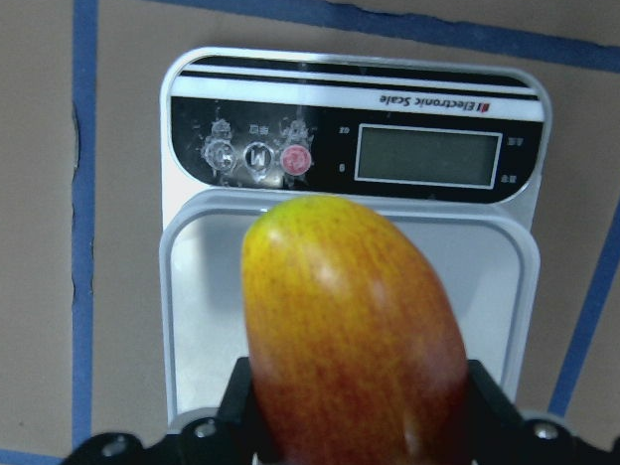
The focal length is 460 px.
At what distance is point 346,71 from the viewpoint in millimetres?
169

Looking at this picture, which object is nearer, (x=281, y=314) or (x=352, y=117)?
(x=281, y=314)

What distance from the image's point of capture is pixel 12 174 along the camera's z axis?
7.81 inches

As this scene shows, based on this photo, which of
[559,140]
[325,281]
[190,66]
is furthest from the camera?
[559,140]

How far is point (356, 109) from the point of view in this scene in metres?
0.171

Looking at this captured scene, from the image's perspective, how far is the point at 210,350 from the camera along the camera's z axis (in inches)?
7.16

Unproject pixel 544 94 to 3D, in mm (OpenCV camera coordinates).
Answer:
(87, -51, 171)

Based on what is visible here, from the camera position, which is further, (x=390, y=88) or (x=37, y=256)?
(x=37, y=256)

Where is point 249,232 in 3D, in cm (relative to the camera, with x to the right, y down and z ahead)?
(-1.7, 0.0, 13.0)

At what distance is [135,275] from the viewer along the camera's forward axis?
211mm

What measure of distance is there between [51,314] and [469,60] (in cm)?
21.8

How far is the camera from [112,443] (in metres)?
0.102

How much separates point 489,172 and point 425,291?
0.077 metres

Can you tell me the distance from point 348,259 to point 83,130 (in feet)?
0.458

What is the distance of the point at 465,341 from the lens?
0.182 metres

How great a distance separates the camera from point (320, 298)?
0.113m

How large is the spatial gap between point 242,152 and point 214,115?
0.017 m

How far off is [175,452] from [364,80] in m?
0.133

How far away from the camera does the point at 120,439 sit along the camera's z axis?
10.5cm

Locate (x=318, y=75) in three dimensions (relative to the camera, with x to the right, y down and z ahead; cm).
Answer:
(0.3, -5.8, 16.9)

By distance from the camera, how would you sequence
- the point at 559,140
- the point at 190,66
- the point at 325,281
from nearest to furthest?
the point at 325,281 < the point at 190,66 < the point at 559,140

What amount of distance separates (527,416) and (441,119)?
0.105 metres

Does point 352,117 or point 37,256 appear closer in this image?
point 352,117
